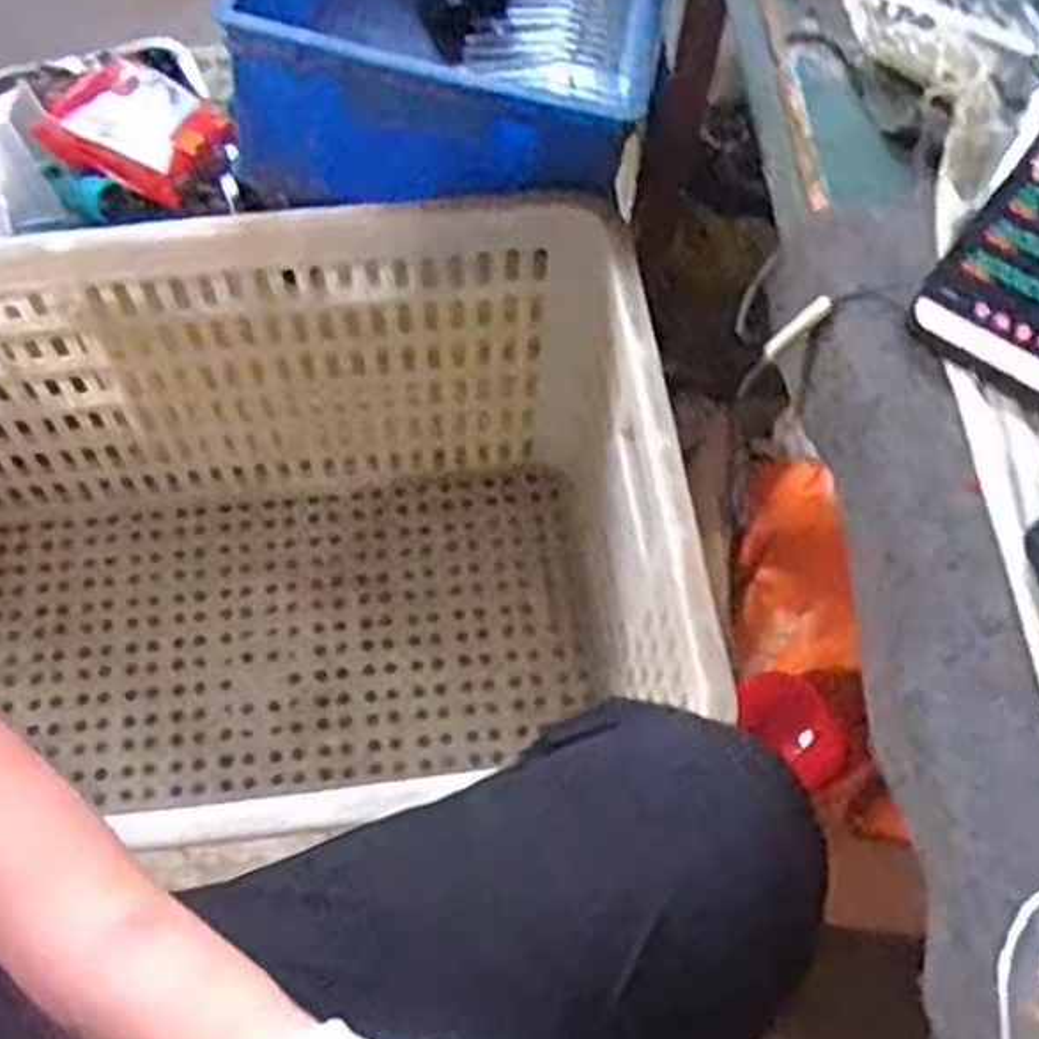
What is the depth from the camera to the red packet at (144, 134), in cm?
82.2
